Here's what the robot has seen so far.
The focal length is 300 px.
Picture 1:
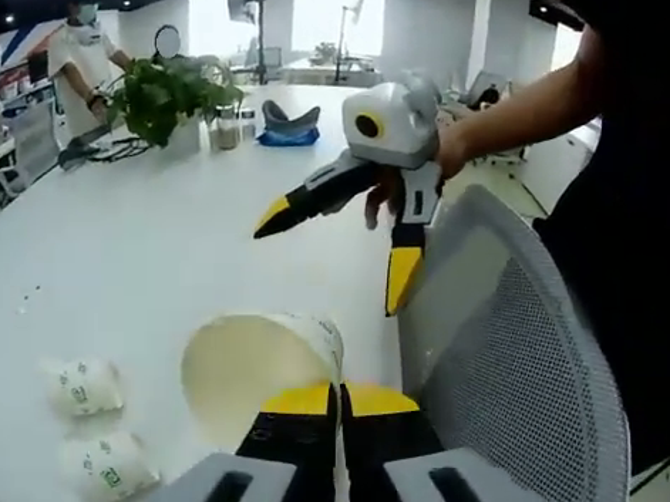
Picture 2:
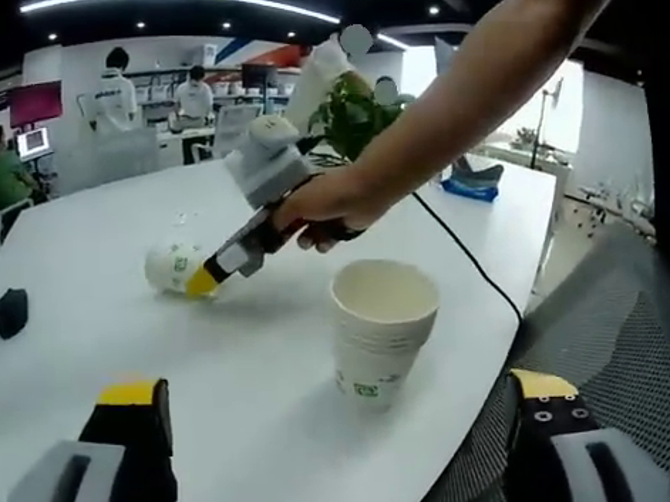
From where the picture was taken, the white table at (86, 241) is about 449 millimetres away.
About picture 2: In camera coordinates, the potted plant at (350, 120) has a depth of 808 millimetres.
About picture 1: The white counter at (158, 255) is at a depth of 435 millimetres.
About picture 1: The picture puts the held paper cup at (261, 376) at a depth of 104 millimetres.
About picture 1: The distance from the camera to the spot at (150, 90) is 561 millimetres.
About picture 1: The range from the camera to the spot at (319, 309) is 378 millimetres.
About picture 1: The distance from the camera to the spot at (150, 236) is 469 millimetres.
